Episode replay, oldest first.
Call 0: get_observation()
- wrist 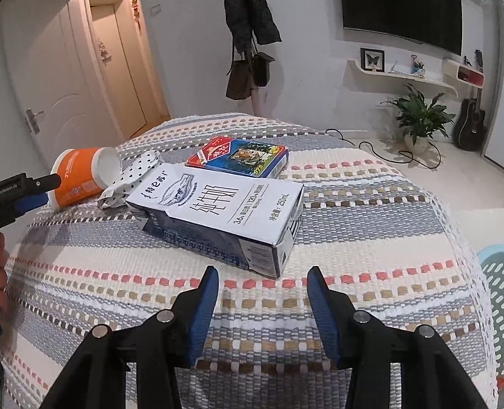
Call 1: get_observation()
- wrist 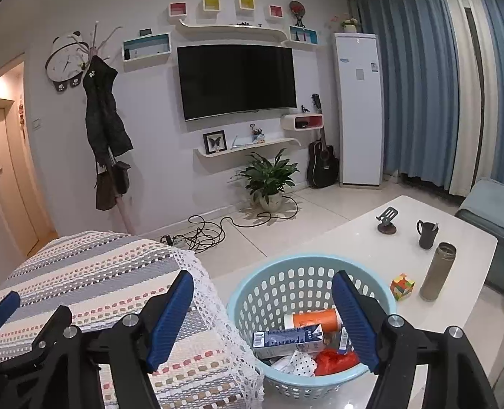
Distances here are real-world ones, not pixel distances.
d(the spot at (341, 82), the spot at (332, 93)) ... 355 mm
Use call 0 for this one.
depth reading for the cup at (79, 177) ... 219 mm
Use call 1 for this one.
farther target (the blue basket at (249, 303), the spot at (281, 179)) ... the spot at (281, 179)
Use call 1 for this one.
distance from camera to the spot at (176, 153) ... 1789 mm
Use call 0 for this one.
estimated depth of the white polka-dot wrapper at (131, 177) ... 218 mm
